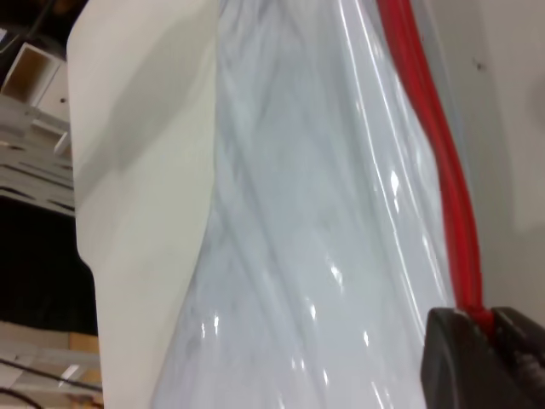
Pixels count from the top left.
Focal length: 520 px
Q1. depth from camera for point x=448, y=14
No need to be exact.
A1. Roughly 23 centimeters

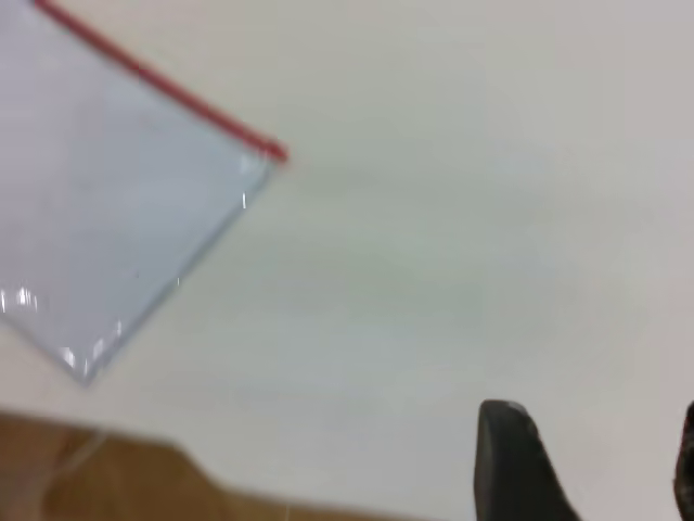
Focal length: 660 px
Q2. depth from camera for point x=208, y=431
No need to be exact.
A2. Roughly 44 centimeters

